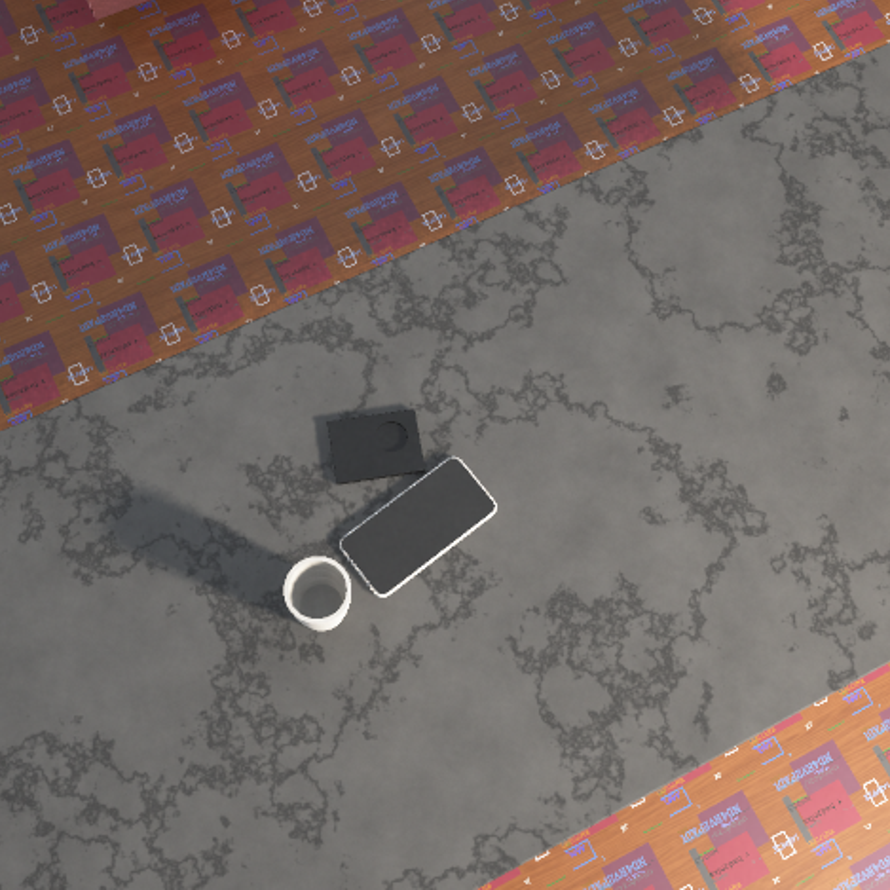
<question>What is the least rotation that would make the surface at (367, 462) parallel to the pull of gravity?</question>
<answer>90°</answer>
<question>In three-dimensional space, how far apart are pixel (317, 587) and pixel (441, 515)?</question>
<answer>139 millimetres</answer>
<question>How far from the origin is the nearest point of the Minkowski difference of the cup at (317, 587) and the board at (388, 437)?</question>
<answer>96 millimetres</answer>
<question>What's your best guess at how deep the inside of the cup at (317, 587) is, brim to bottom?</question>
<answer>84 millimetres</answer>
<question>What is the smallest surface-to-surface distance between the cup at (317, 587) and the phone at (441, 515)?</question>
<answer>23 millimetres</answer>
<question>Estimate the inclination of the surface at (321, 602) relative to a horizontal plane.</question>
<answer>0°</answer>
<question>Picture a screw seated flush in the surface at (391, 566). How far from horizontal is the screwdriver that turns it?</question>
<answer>90°</answer>
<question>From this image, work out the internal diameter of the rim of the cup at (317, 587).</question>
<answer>52 millimetres</answer>
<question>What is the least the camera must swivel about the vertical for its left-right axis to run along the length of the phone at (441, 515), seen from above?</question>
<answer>39°</answer>
